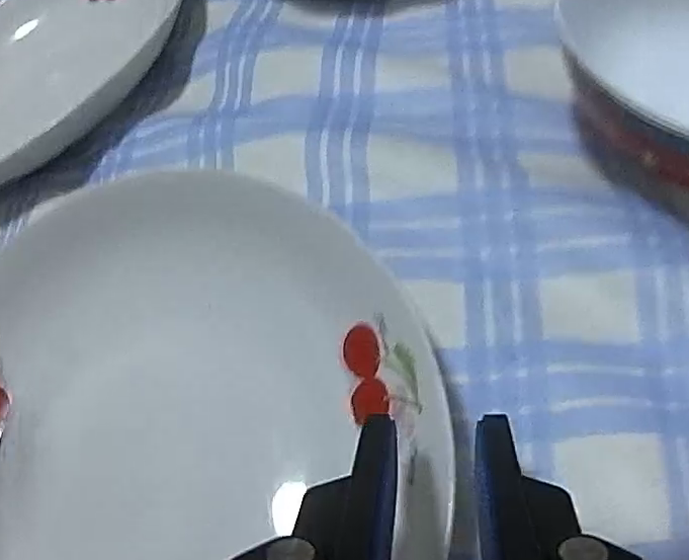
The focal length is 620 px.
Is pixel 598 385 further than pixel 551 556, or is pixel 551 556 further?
pixel 598 385

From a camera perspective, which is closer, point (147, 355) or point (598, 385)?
point (598, 385)

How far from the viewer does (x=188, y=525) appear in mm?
160

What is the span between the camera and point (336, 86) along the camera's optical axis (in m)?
0.230

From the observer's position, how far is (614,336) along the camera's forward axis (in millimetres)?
160

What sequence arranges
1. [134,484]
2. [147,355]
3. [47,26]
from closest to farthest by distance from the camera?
1. [134,484]
2. [147,355]
3. [47,26]

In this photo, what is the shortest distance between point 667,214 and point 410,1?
15.8cm

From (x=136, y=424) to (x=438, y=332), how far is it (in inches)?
3.79

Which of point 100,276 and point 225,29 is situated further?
point 225,29

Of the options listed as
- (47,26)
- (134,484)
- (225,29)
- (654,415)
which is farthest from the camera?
(47,26)

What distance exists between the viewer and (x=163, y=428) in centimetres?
18.0

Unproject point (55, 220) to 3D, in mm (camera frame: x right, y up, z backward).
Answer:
(-98, 19, -193)

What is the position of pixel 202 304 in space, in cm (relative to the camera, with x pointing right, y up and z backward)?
(-4.4, -0.7, -18.8)

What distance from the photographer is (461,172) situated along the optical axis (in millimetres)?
195

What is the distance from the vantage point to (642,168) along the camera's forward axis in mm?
191

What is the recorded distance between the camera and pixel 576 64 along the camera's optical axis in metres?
0.163

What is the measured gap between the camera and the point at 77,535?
16.6 cm

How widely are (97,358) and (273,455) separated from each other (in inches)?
2.84

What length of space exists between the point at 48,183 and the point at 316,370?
0.535 feet

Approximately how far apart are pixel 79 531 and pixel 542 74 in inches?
8.94

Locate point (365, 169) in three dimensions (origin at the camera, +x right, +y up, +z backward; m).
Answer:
(0.007, 0.036, -0.203)

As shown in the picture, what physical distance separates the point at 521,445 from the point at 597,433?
20 mm

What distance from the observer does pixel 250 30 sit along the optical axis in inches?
10.37
